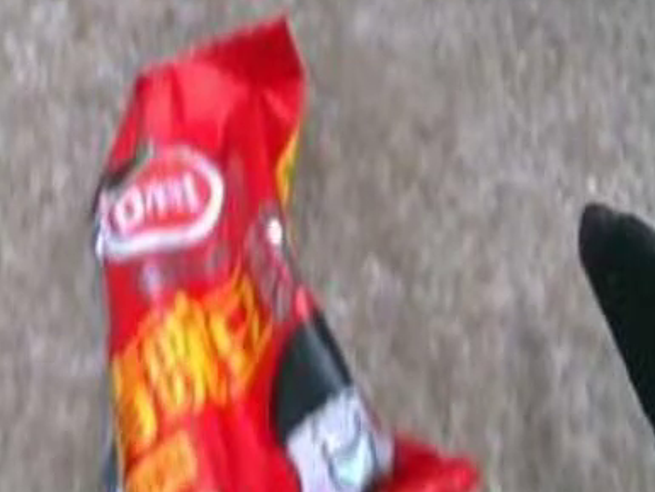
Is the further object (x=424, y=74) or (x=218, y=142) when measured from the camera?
(x=424, y=74)

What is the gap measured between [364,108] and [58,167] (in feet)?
0.19

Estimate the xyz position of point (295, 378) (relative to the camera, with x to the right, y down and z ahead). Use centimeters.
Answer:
(-0.5, 1.4, 11.9)

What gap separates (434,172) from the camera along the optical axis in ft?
0.53

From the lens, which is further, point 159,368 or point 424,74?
point 424,74

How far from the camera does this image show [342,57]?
0.528ft

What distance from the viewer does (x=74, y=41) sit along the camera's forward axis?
139 millimetres

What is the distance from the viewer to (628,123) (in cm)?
18.5

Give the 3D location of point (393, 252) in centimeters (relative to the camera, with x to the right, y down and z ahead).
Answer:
(1.1, 0.1, 15.2)

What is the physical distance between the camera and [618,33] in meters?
0.19

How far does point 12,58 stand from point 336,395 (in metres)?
0.07

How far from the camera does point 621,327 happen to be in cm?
12.8

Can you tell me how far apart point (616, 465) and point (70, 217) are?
0.10 m

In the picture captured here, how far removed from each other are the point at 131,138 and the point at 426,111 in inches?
2.47

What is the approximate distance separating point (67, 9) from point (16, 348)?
4.7 centimetres

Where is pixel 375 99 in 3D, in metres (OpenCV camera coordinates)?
(0.008, -0.021, 0.161)

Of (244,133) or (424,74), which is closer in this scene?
(244,133)

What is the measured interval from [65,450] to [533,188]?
9.7 centimetres

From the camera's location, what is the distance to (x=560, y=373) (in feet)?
0.52

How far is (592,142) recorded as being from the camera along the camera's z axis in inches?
7.06

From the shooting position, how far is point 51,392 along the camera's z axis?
0.397 ft
